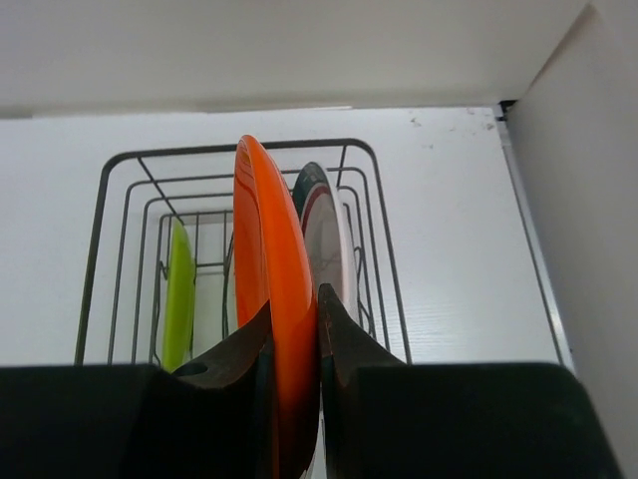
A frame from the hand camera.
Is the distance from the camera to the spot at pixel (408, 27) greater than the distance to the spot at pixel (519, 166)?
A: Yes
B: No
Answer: B
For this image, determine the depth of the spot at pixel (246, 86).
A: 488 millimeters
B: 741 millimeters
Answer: A
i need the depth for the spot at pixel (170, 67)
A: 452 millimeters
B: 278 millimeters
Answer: A
